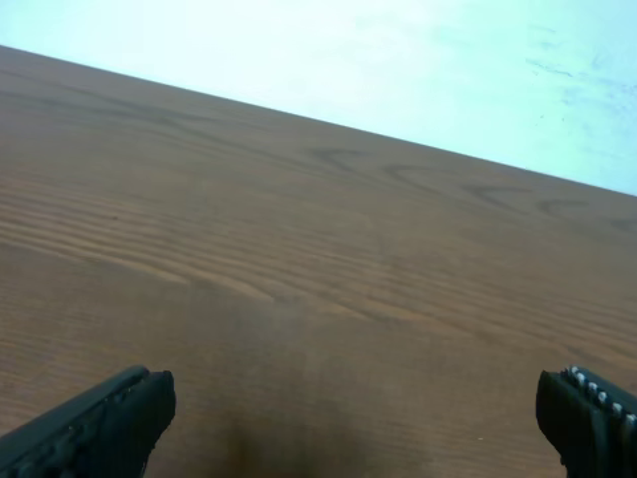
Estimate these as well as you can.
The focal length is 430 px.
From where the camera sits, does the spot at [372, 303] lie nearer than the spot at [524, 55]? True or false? True.
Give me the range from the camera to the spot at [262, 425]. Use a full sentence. Along the camera's viewing axis, the spot at [262, 425] is 249 millimeters out.
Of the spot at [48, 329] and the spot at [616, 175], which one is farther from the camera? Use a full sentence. Seen from the camera, of the spot at [616, 175] and the spot at [48, 329] the further one is the spot at [616, 175].
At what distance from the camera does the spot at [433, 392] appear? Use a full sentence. From the lens, the spot at [433, 392] is about 283 millimeters away.
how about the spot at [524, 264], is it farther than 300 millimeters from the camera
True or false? True.
